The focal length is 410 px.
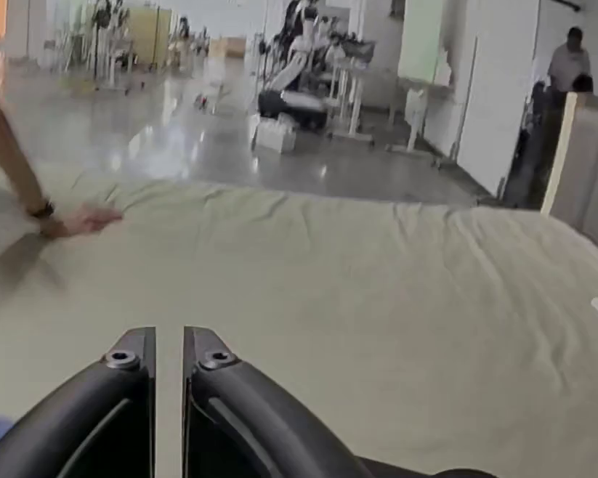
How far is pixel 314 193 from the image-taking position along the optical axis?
256.4 cm

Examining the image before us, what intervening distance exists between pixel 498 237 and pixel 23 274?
1040mm

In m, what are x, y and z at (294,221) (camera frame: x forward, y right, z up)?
(0.902, -0.009, 0.038)

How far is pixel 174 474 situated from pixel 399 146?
13.555 feet

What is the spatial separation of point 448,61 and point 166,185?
376.2 cm

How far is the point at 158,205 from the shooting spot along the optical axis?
845mm

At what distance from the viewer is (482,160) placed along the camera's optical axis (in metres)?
3.19

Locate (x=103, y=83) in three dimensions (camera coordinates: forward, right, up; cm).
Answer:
(487.2, -260.2, 208.8)

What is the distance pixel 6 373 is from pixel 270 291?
393 millimetres

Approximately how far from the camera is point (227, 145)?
3.24m

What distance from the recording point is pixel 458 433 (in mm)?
451

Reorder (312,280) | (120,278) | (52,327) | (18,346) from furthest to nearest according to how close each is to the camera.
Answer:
(312,280), (120,278), (52,327), (18,346)

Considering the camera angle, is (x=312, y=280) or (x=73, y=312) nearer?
(x=73, y=312)

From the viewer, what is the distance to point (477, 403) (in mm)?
500

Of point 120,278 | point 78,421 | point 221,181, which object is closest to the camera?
point 78,421

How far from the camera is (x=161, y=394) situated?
0.41 m

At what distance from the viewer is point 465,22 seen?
339.0 centimetres

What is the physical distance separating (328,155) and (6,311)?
314.1cm

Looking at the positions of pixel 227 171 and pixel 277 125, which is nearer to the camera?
pixel 227 171

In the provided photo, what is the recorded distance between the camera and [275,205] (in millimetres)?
965

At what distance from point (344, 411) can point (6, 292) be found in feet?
1.51

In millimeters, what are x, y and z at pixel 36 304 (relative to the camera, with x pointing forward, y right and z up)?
(473, -337, -103)
